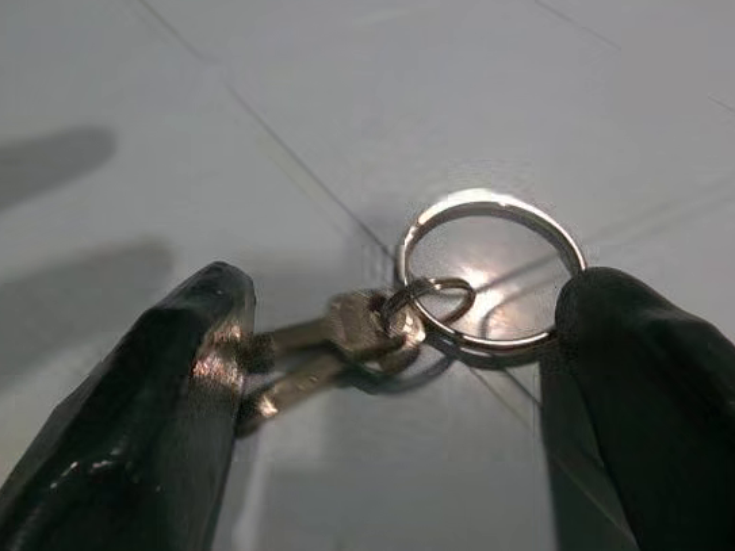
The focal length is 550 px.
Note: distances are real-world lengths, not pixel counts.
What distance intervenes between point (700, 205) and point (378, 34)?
10.3cm

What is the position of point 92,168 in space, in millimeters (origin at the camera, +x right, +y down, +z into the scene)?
(-67, -26, 132)

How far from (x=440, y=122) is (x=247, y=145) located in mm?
50

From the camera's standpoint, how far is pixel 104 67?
0.16 metres

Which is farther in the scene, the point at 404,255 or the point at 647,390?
the point at 404,255

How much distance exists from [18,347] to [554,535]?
3.95 inches

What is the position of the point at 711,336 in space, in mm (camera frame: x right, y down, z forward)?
(43, 8, 69)

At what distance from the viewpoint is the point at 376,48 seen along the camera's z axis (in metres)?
0.16

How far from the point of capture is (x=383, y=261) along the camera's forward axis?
114mm

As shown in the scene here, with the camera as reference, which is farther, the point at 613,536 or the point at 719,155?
the point at 719,155

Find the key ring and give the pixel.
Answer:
(492, 267)

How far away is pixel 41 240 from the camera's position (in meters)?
0.12

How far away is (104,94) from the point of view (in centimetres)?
15.1

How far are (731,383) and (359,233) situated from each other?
0.07 meters

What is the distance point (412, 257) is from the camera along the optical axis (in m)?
0.12

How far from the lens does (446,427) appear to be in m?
0.10

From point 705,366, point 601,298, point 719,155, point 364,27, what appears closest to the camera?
point 705,366

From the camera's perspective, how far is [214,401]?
0.272ft
